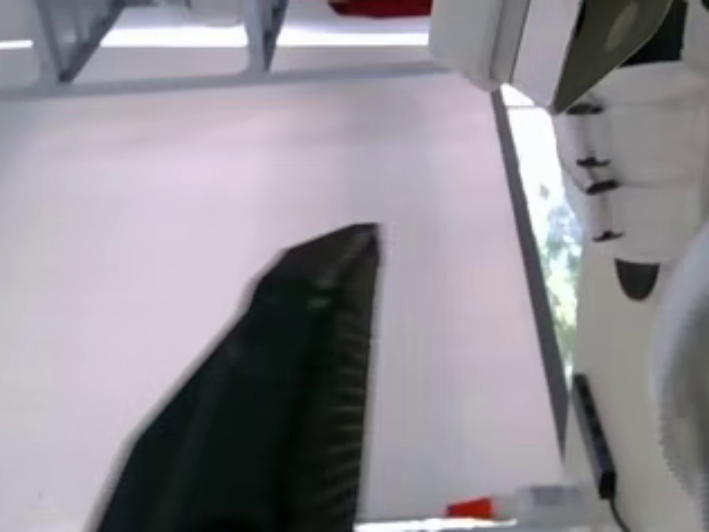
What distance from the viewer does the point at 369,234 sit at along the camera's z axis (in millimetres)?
98

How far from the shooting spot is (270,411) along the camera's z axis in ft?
0.228

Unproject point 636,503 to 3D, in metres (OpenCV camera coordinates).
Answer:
(0.186, 0.157, 0.580)

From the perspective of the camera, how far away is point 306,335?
0.075 meters

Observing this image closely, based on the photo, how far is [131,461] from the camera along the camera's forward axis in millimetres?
70

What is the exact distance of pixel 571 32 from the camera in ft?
0.446

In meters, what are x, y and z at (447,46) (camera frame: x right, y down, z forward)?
(0.017, -0.040, 0.159)

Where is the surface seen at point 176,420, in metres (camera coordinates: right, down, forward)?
(-0.013, 0.012, 0.071)

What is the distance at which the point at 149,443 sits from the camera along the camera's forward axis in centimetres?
7.0

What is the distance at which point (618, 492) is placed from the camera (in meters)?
0.630

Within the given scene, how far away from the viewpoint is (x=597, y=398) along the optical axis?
2.244 feet

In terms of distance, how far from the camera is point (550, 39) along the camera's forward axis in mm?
139
